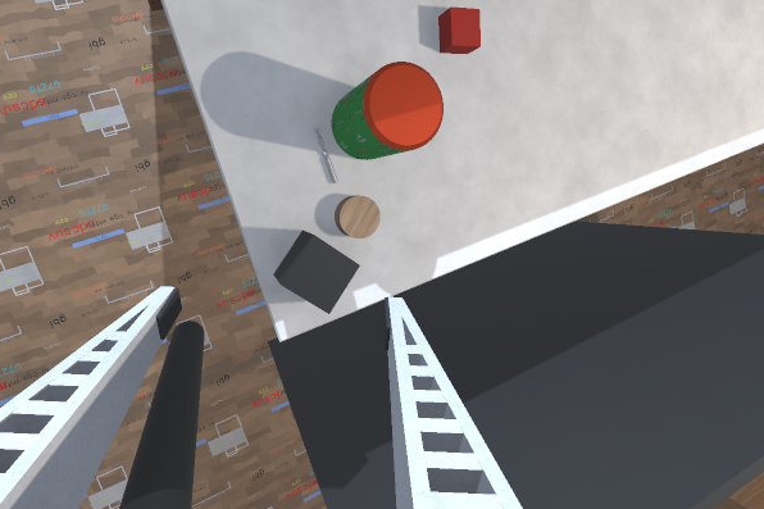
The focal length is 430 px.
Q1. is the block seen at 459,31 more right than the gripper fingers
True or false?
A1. true

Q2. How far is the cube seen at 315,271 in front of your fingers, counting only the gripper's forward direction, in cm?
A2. approximately 22.5 cm

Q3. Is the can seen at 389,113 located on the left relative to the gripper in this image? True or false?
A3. false

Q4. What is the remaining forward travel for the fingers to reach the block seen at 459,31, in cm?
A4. approximately 39.7 cm

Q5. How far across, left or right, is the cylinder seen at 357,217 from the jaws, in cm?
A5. 2.1 cm to the right

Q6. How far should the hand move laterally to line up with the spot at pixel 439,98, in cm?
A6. 9.1 cm to the right

